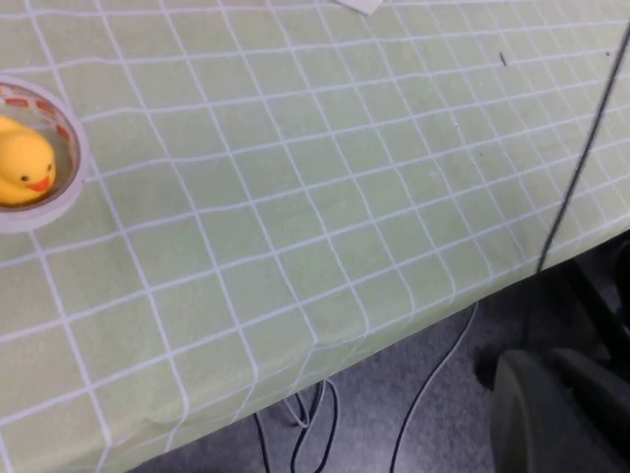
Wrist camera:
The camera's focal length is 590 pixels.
Is the surface at x=612, y=422 set back farther from the camera than the surface at x=232, y=162?
no
Find the distance between the duck at x=22, y=168 and the surface at x=612, y=422.
I'd say 31.1 cm.
Depth of the surface at x=15, y=190 from the viewer?
The surface at x=15, y=190 sits about 32.7 cm away.
Give an estimate of the distance between the surface at x=15, y=190 and the surface at x=431, y=430.
That's roughly 102.7 cm.
i need the depth for the surface at x=23, y=384
Maybe 31.0 cm.
Need depth of the surface at x=446, y=245 from the camera.
It's roughly 49.6 cm from the lens.
Next, the distance between the surface at x=232, y=162 and the surface at x=23, y=384.
About 19.7 cm apart.
Determine whether the duck at x=22, y=168 or the surface at x=421, y=300 is closer to the camera.
The duck at x=22, y=168 sits closer.
